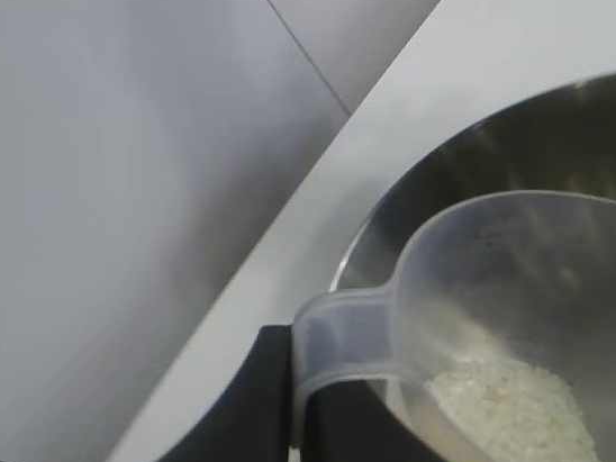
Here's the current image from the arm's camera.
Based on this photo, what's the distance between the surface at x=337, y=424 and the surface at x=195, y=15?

39.5 centimeters

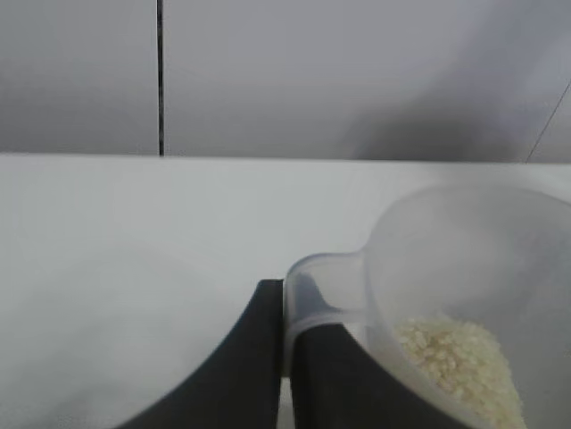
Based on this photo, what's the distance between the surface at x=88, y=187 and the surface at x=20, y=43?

13.3 centimeters

